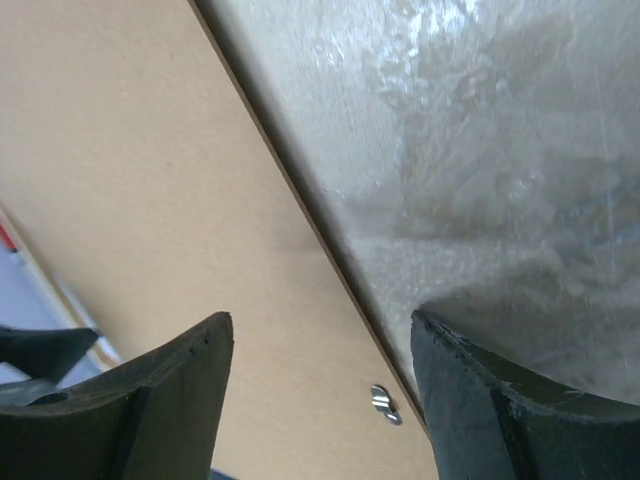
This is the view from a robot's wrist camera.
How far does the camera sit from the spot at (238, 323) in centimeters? Roughly 24.5 cm from the viewpoint.
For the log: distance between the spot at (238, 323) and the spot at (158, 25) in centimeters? Roughly 15.3 cm in a straight line.
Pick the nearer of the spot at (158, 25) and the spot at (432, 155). The spot at (432, 155).
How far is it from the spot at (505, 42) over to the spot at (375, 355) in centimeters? The distance is about 12.4 cm.
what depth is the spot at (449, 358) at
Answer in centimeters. It's roughly 10.0 cm from the lens.
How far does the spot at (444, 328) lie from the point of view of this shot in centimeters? It's about 11.9 cm away.
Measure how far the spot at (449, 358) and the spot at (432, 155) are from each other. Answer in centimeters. Somewhere around 5.1 cm.
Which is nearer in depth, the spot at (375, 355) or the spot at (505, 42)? The spot at (505, 42) sits closer.
